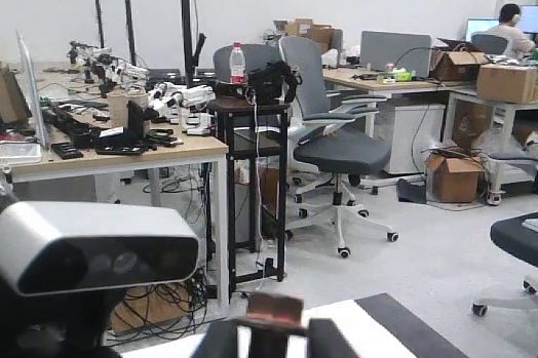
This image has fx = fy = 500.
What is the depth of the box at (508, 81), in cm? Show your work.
Actual span ≈ 20.9 cm
Opposite edges: (507, 102), (510, 65)
Apparent span = √((510 - 507)² + (102 - 65)²) = 37 px
Distance from the camera = focal length × actual span / apparent span = 500 × 20.9 / 37 = 282.4 cm
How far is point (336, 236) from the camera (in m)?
2.68
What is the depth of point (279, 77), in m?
2.02
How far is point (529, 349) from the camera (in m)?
1.87
